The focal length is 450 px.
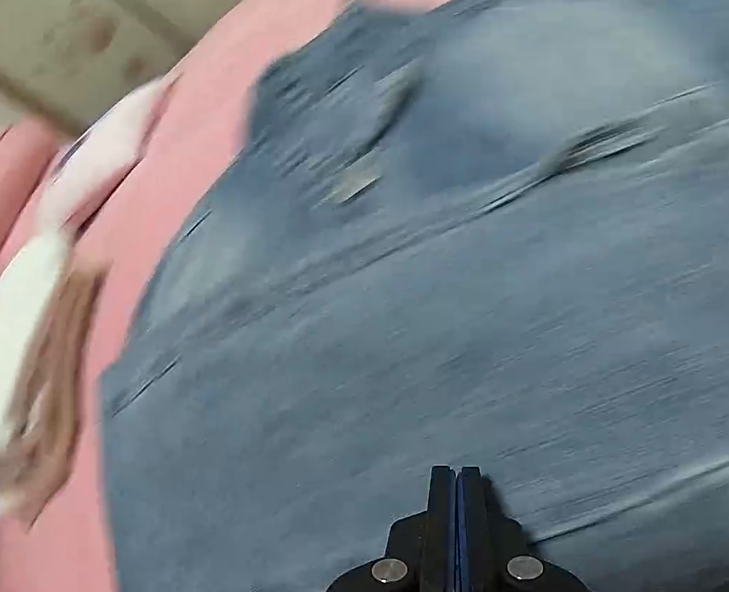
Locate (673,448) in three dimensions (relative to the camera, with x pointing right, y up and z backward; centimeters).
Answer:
(7.0, -3.3, -7.8)

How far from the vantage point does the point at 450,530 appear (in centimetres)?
8.4

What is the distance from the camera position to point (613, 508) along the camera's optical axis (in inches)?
3.16

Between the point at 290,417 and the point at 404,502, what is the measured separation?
2.16 inches

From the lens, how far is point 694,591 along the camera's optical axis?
59 mm

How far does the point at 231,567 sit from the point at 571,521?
12.0 centimetres

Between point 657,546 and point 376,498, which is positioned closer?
point 657,546

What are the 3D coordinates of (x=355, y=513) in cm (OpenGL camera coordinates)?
(-0.4, -6.2, -11.8)

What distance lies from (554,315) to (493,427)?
35mm

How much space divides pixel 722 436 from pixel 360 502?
9.9 centimetres

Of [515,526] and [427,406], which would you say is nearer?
[515,526]

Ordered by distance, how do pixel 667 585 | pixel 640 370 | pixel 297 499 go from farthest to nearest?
pixel 297 499 > pixel 640 370 > pixel 667 585

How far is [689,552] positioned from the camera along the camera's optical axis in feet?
0.21

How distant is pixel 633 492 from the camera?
0.260ft

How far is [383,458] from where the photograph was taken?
122 mm

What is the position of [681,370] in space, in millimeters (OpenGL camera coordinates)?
(75, -16, -86)

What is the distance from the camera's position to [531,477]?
0.312ft

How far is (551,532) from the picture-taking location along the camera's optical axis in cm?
8.6

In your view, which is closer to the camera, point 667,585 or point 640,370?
point 667,585

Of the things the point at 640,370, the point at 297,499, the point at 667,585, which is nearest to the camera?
the point at 667,585

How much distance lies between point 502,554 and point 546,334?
0.06 meters

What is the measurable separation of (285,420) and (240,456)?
1.02 inches

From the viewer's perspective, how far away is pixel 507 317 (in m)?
0.12
